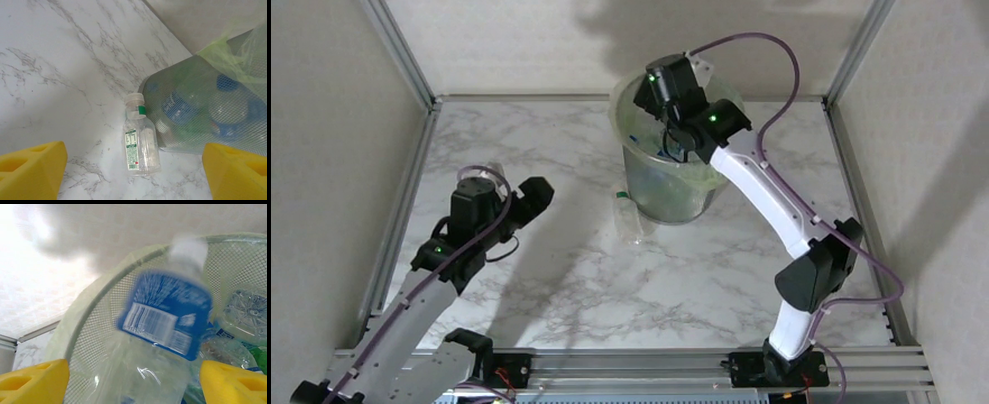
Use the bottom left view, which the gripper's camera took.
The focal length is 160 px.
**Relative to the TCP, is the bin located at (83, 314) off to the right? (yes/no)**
No.

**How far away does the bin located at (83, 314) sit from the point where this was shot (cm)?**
18.7cm.

